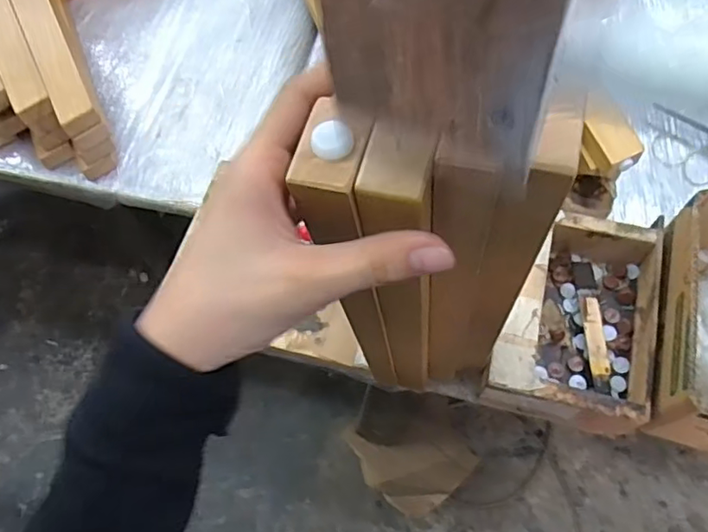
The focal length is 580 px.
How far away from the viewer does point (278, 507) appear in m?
1.405

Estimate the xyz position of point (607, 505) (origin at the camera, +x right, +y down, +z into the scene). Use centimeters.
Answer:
(58.2, 55.0, 133.4)

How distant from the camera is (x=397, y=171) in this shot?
0.222 metres

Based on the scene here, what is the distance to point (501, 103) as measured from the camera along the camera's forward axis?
16.1 cm

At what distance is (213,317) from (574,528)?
1.364 metres

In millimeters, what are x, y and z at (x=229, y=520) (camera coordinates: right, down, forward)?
(-309, 630, 1438)

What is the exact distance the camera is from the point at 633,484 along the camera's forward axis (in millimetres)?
1339

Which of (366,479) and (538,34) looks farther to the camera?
(366,479)

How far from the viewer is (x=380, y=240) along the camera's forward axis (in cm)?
21.8

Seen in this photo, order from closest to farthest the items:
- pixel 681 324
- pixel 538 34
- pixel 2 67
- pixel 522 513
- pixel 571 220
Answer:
1. pixel 538 34
2. pixel 681 324
3. pixel 571 220
4. pixel 2 67
5. pixel 522 513

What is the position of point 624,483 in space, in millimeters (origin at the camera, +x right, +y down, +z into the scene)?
(626, 502, 1343)

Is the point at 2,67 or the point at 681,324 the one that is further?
the point at 2,67

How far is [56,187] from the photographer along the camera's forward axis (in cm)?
87.8

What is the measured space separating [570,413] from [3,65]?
2.865ft

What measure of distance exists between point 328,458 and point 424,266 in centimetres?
130.7

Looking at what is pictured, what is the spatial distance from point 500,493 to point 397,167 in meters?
1.313

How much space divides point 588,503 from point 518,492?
159 millimetres

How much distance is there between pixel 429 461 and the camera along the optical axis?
1.383 m

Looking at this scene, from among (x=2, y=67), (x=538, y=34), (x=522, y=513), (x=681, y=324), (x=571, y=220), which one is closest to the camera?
(x=538, y=34)

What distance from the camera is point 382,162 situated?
0.225m

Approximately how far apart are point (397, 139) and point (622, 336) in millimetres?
532

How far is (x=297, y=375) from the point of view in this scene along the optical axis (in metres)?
1.509

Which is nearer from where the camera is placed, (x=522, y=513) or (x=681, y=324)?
(x=681, y=324)
